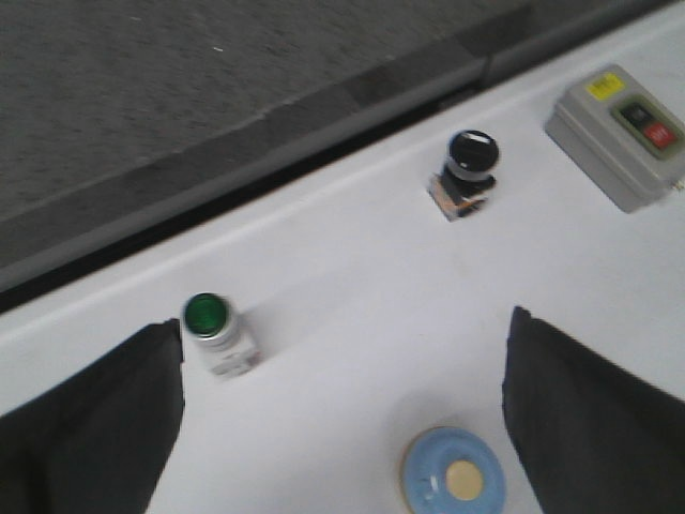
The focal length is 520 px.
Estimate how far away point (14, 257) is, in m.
0.30
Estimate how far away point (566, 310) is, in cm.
37.0
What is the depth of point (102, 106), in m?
0.32
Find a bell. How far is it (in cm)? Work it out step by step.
Position in the image: (454, 475)
Opposite edges: (401, 470), (501, 470)
Span in pixels = 501 - 401 = 100 px
Real span ≈ 5.5 cm
Distance from the camera = focal length × real span / span in pixels = 520 × 5.5 / 100 = 28.6 cm
